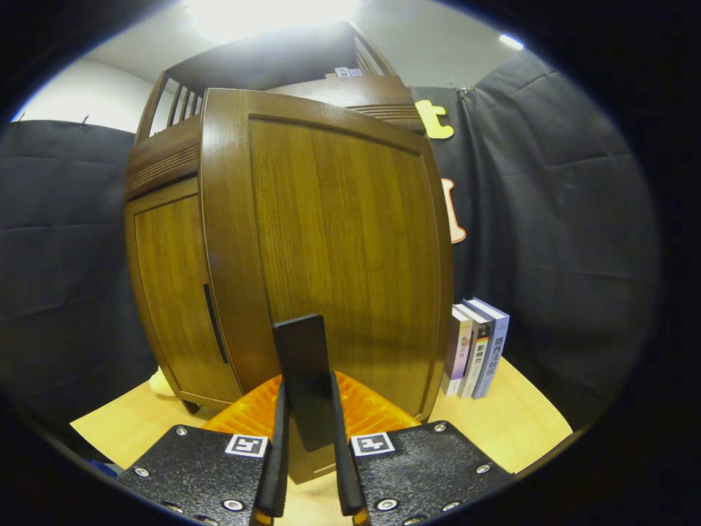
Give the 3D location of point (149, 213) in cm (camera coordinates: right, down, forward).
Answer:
(-34.3, -10.4, 28.8)

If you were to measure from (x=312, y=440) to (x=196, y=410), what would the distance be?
529 millimetres

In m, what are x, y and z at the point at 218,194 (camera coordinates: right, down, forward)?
(-0.081, -0.050, 0.125)

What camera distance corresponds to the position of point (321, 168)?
17.6 cm

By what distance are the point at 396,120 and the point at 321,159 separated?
188mm

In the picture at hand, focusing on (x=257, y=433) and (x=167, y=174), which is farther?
(x=167, y=174)

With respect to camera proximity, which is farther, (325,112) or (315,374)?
(325,112)

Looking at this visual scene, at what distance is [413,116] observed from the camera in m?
0.27

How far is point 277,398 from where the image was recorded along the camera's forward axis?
0.341ft

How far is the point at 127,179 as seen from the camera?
0.899 ft

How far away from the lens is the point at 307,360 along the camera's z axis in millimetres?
133

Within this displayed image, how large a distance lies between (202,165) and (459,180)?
103.7cm

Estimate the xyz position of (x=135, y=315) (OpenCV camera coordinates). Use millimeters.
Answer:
(-1039, 298, 759)

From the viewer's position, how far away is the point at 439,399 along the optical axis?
46.3cm

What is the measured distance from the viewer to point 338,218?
0.617ft

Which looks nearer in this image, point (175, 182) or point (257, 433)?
point (257, 433)

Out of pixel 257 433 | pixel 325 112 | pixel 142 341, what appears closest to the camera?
pixel 257 433

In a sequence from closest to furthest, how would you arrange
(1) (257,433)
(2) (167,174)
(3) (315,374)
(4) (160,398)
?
(1) (257,433) < (3) (315,374) < (2) (167,174) < (4) (160,398)

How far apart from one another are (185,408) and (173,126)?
77.9 cm

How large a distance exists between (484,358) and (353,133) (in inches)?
20.55

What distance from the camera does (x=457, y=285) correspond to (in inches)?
37.53

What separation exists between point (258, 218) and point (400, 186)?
0.16 m

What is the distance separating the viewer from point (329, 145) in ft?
0.59
